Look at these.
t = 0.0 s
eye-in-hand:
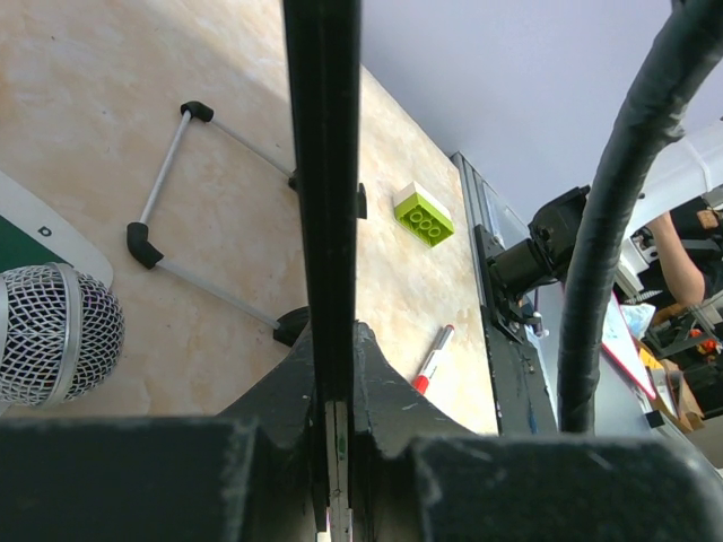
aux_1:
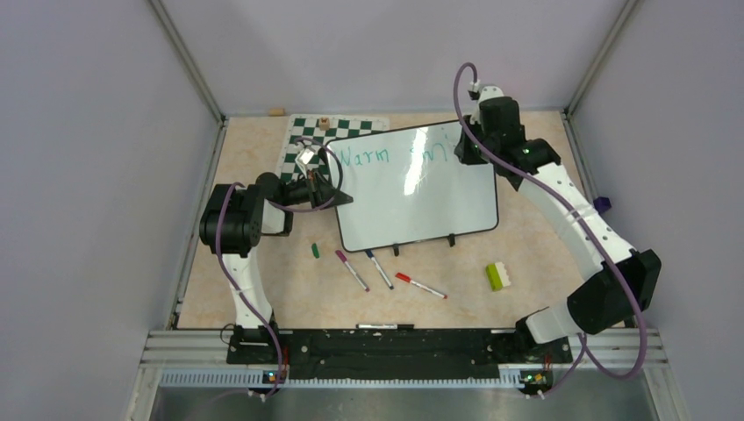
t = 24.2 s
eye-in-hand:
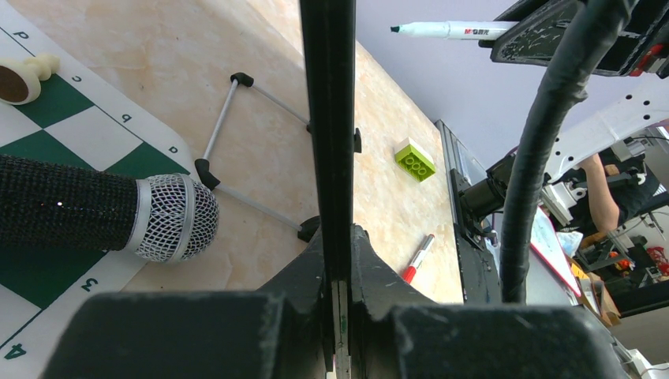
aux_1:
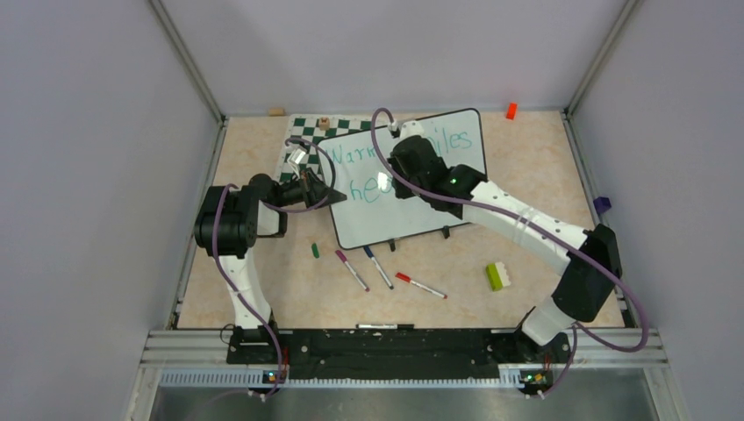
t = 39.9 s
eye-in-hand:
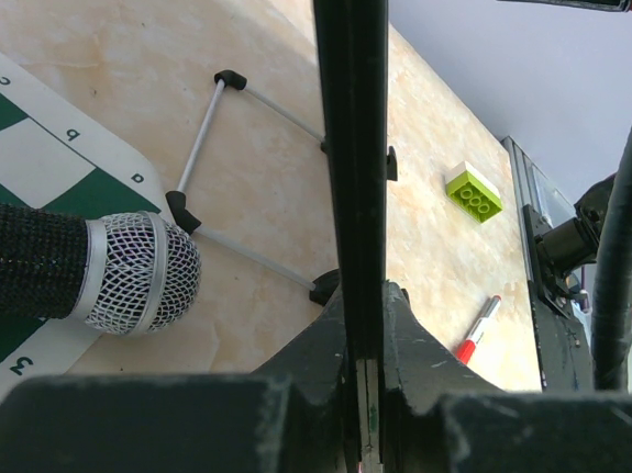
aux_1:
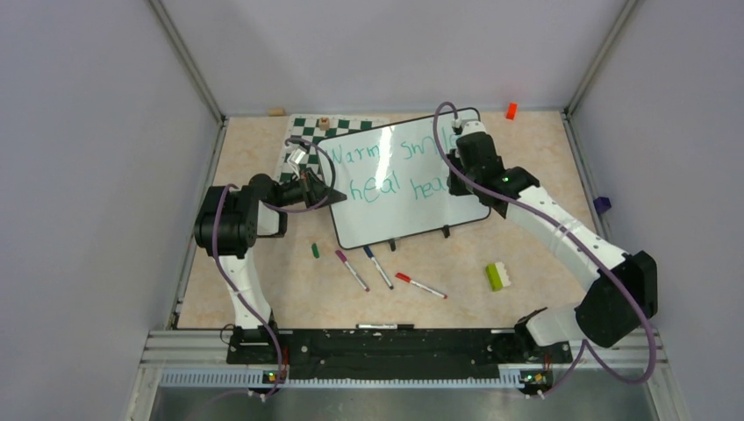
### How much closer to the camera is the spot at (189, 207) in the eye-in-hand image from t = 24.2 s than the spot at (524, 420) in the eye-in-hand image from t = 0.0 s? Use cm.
32.4 cm

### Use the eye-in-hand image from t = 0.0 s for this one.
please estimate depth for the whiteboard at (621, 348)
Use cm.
100.1 cm

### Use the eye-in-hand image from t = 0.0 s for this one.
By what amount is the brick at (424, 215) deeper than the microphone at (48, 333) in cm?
38.7 cm

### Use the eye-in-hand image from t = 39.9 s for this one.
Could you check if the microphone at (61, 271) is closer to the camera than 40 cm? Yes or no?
Yes

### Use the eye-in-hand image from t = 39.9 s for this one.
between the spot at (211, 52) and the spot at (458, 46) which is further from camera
The spot at (458, 46)

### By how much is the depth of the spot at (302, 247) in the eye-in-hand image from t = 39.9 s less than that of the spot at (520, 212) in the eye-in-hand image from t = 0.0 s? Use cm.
63.6 cm

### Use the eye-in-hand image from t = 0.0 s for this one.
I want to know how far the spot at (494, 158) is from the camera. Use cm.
88.8 cm

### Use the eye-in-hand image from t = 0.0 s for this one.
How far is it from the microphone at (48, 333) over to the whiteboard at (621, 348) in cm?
106.3 cm

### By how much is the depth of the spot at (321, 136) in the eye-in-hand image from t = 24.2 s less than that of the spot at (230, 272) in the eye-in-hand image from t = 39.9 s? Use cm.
21.1 cm

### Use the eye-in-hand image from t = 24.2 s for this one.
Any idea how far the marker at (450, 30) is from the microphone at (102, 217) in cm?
20.8 cm

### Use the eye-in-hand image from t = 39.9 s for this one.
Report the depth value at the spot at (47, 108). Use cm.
24.8 cm

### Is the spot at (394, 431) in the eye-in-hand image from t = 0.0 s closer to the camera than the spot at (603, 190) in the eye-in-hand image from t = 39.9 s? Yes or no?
Yes

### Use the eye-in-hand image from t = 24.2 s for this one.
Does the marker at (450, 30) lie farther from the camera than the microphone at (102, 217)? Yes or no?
Yes

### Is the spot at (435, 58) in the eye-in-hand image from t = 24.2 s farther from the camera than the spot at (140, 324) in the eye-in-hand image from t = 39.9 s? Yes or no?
Yes

